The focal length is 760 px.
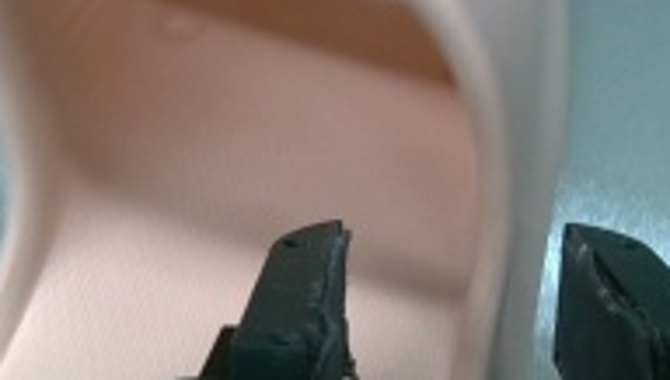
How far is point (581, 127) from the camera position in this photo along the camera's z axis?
0.571ft

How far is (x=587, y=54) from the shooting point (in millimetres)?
182

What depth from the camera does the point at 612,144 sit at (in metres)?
0.171

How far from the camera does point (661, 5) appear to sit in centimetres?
18.5

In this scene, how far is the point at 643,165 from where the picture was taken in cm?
16.7

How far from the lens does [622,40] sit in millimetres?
182
